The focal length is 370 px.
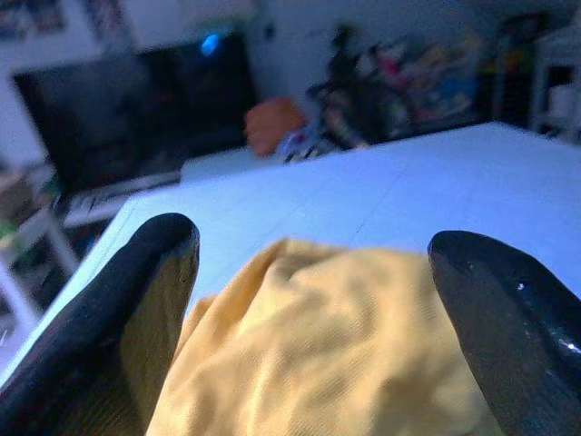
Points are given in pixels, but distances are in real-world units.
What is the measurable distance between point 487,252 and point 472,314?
0.047ft

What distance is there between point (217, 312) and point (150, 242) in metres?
0.145

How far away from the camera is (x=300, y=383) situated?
0.464 feet

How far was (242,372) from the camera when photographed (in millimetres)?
160

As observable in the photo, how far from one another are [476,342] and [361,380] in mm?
61

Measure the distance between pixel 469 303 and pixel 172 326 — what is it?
0.067m

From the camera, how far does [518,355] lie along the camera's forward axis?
0.067 metres

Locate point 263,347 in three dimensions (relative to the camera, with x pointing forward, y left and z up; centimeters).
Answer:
(16.1, 1.4, -5.6)

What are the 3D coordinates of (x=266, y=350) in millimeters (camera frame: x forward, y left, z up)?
(159, 12, -57)

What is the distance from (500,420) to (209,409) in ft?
0.395

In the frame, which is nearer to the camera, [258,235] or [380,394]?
[380,394]

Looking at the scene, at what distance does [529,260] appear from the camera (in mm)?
75

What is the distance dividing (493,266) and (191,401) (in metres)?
0.137

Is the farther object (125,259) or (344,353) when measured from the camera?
(344,353)

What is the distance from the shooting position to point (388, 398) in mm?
126

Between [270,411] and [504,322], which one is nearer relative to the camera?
[504,322]

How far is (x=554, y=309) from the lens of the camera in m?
0.063

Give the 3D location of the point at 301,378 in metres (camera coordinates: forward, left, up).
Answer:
(0.143, -0.002, -0.062)

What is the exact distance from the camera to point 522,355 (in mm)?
66

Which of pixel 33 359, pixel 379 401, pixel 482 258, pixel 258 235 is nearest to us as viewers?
pixel 33 359

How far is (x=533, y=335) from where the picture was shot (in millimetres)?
62

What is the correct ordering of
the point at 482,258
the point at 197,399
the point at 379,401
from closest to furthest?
1. the point at 482,258
2. the point at 379,401
3. the point at 197,399

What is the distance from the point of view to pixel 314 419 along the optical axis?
130mm
